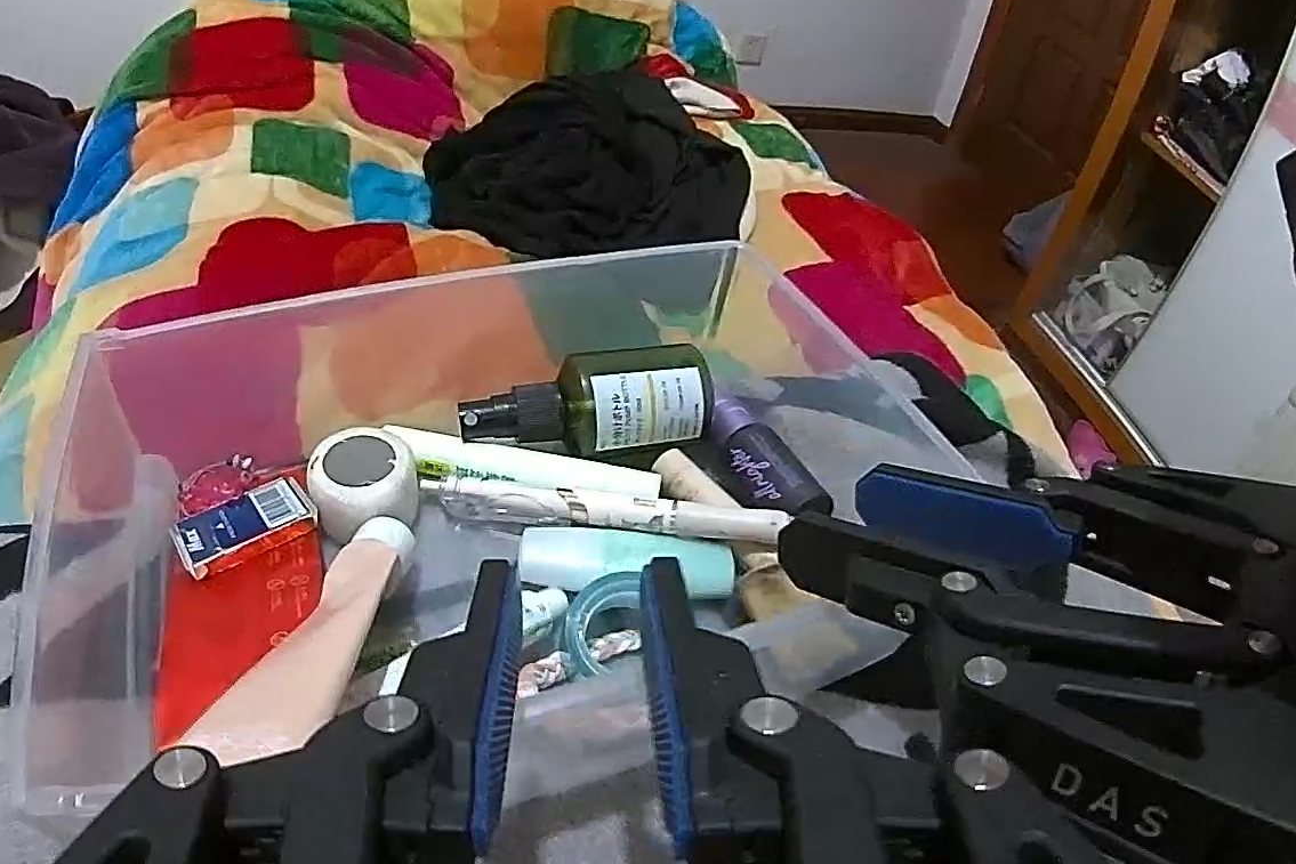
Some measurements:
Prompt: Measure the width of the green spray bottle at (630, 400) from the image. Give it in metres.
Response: Maybe 0.038 metres.

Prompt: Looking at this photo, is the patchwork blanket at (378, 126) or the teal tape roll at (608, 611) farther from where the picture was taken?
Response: My answer is the patchwork blanket.

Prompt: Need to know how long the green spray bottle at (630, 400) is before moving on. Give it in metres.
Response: About 0.095 metres, I think.

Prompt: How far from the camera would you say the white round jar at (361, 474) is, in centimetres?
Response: Looks like 23.0 centimetres.

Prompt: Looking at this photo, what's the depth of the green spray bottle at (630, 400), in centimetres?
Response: About 25.2 centimetres from the camera.

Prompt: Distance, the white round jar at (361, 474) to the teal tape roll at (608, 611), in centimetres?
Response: Looks like 9.4 centimetres.

